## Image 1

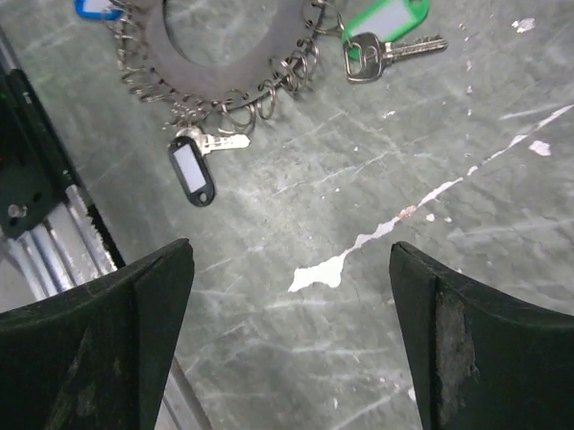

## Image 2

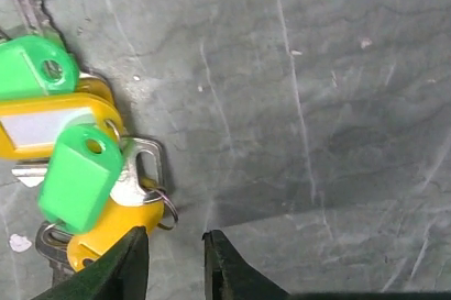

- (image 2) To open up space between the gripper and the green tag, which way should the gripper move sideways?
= right
